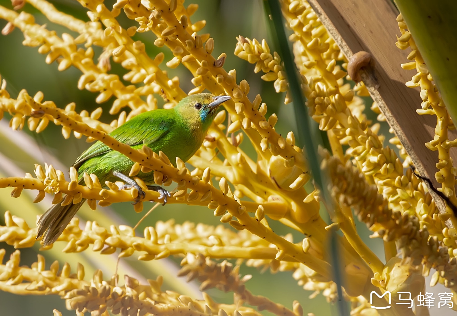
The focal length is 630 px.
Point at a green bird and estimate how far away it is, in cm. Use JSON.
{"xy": [136, 134], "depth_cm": 44.5}
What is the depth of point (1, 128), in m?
0.406
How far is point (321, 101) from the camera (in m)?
0.297
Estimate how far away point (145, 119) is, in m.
0.452
